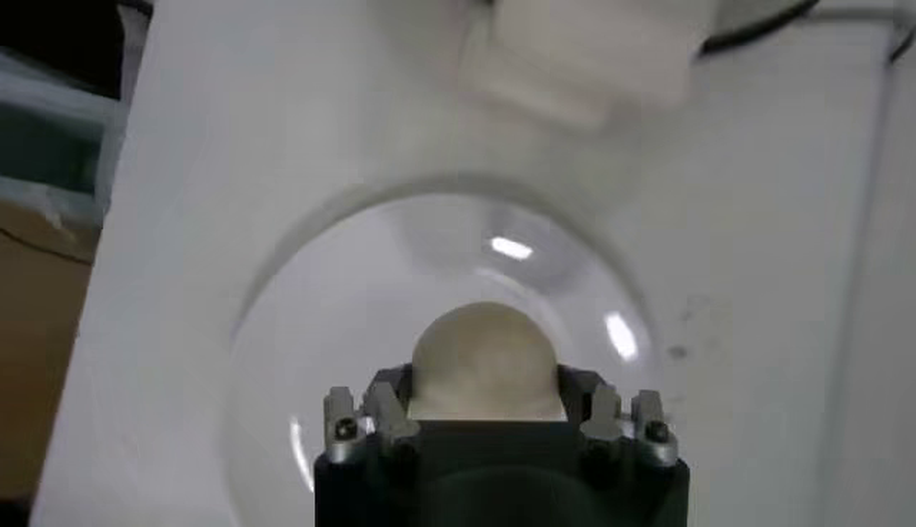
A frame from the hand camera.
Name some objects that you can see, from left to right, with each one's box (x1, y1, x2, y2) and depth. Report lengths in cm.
- white plate: [223, 195, 660, 527], 33.9 cm
- white plastic box: [465, 0, 717, 129], 17.1 cm
- black cable: [698, 0, 820, 57], 38.3 cm

